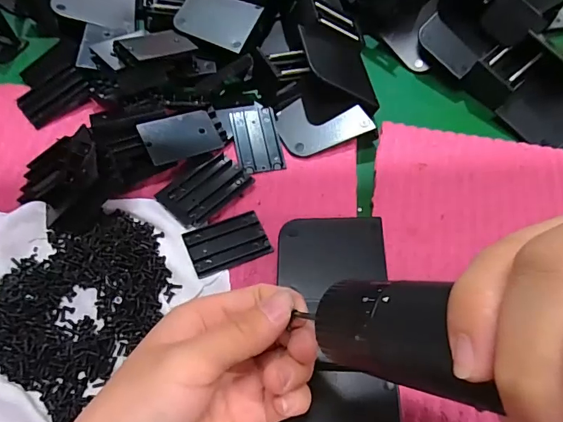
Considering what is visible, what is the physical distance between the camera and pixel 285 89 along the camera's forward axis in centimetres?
37.5

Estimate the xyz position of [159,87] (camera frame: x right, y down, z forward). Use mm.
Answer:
(-97, -98, 353)

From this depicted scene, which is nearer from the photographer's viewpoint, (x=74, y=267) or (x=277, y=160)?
(x=74, y=267)

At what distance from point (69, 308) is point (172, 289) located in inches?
2.54

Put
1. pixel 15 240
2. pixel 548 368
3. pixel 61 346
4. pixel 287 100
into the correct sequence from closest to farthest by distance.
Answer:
pixel 548 368
pixel 61 346
pixel 15 240
pixel 287 100

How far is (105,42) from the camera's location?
0.375 m

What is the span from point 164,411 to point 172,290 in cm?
12.1

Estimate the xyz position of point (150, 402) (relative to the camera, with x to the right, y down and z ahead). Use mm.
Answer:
(-52, 75, 170)

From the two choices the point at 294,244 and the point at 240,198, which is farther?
the point at 240,198

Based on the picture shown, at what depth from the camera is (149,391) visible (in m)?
0.172

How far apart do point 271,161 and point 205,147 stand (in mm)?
51

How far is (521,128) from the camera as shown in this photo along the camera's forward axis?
37.0 centimetres

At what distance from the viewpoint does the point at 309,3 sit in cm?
36.7

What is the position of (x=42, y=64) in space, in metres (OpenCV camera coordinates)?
(-0.205, -0.125, 0.381)

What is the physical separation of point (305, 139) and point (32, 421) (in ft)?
0.849

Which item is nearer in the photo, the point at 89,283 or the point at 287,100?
the point at 89,283

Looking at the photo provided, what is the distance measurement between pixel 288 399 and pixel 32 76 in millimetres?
345

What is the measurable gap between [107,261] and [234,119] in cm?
14.4

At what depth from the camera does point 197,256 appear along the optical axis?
0.965ft

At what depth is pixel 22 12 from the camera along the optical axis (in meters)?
0.432

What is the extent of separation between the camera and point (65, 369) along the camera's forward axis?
0.255 metres

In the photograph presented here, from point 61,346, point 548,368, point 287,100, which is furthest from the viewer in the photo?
point 287,100

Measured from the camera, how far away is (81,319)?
0.274 m
